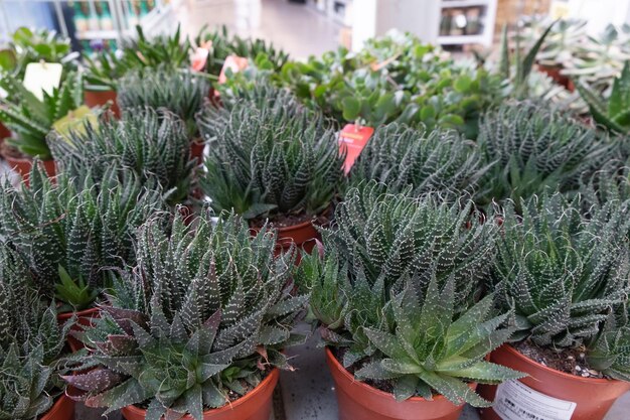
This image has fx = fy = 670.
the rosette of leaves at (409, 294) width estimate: 170 millimetres
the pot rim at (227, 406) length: 133 millimetres
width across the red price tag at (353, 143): 32 millimetres
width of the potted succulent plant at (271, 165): 175 millimetres
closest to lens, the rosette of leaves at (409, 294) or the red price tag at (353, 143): the rosette of leaves
